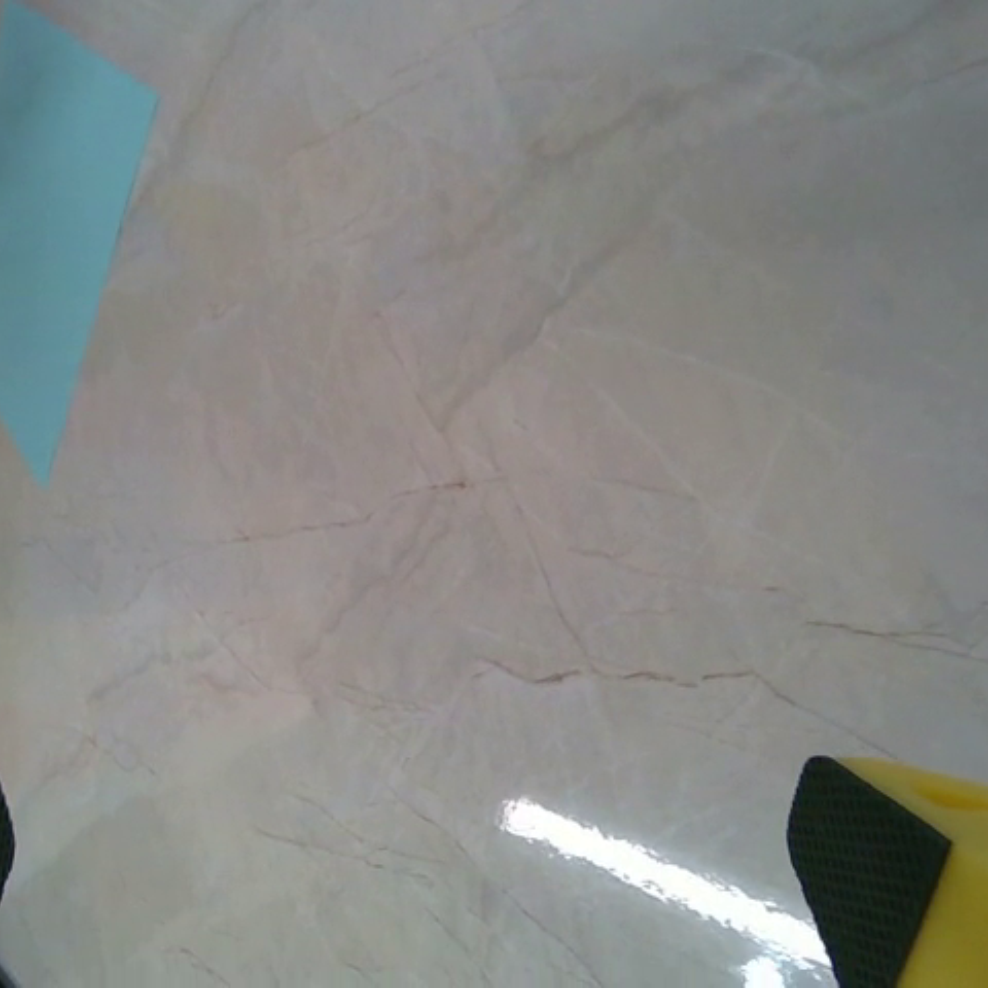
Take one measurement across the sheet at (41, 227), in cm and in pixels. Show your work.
True size ≈ 19.0 cm
Edge pixels: (0, 419), (81, 45)
Apparent size = sqrt((81 - 0)^2 + (419 - 45)^2) = 383 px
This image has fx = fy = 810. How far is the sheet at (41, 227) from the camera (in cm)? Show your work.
Distance = focal length * true size / apparent size = 810 * 19.0 / 383 = 40.2 cm
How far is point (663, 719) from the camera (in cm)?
17.2
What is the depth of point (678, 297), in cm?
17.0
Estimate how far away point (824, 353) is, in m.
0.150
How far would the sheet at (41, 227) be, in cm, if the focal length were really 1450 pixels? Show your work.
Distance = focal length * true size / apparent size = 1450 * 19.0 / 383 = 71.9 cm
